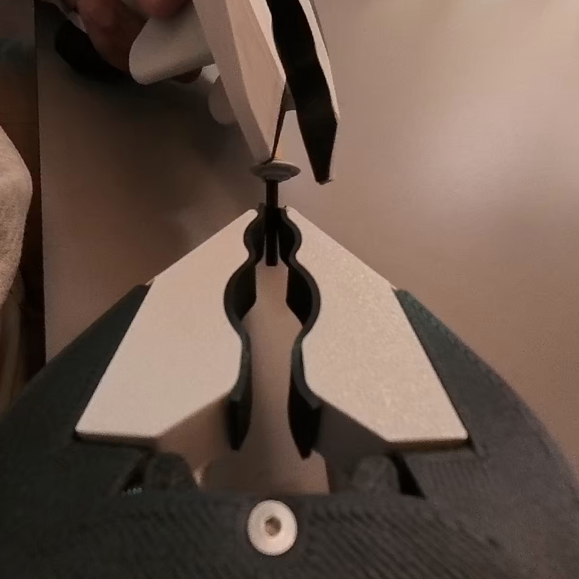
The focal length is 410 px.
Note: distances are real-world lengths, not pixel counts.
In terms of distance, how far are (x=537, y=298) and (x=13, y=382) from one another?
0.249 m

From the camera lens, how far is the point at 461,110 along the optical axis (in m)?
0.282

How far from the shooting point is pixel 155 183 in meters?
0.190

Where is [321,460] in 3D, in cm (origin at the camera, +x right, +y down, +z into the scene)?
(1.1, 6.3, 16.5)

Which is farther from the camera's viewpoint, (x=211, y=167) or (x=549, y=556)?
(x=211, y=167)

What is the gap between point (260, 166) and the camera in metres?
0.142

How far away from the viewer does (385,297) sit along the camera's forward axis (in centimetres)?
9.4

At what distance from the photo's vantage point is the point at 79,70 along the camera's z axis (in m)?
0.201

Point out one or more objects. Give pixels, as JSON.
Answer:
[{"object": "axle", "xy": [271, 233]}]

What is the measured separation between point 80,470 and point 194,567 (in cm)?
2.3

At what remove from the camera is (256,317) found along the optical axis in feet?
0.588

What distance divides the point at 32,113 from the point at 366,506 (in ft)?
0.753

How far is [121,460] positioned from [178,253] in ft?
0.417

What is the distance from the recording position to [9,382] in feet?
0.481

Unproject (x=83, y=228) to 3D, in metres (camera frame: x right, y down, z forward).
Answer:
(-0.091, -0.028, 0.172)

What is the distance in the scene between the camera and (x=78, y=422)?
67mm
